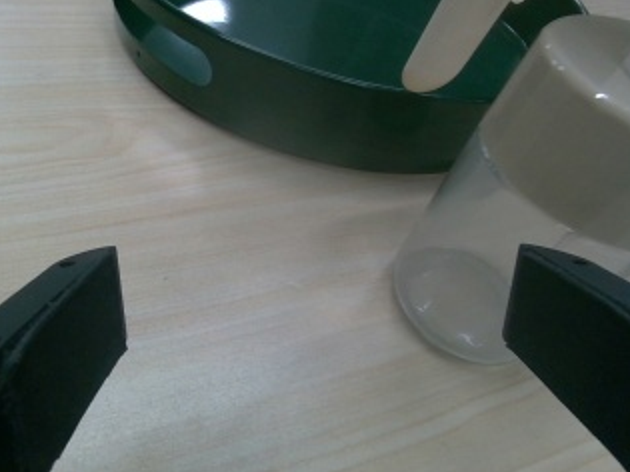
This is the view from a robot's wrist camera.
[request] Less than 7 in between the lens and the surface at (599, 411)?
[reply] Yes.
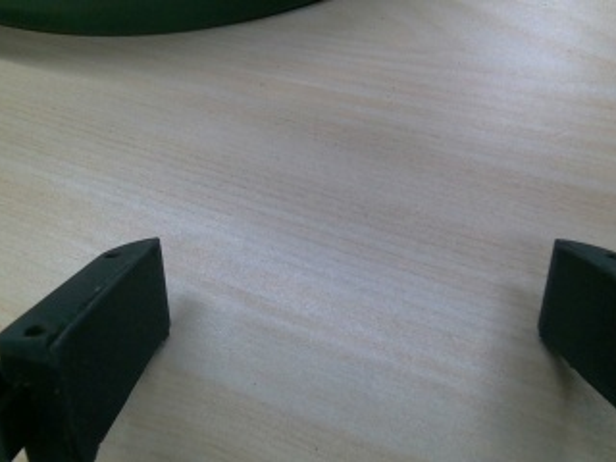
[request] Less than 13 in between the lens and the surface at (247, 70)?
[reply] Yes.
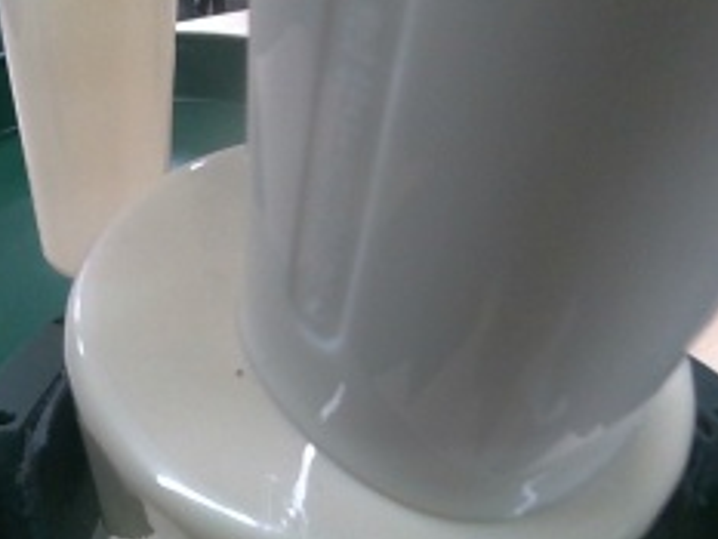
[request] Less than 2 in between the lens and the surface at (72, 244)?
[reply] No.
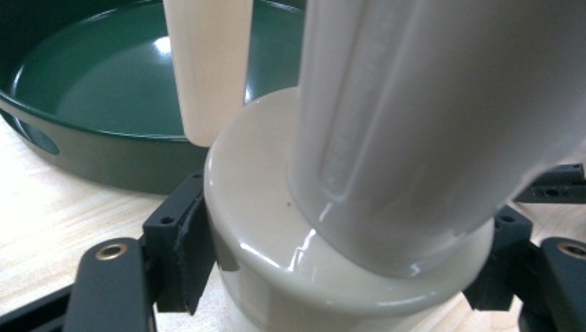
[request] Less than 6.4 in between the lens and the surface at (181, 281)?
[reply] Yes.
